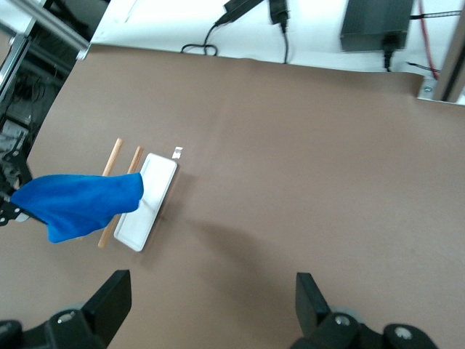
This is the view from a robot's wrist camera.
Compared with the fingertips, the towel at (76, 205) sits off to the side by 8.7 in left.
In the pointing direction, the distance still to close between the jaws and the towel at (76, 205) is 9.9 in.
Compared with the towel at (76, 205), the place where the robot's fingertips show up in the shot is lower.
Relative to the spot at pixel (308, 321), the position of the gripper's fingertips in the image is higher.
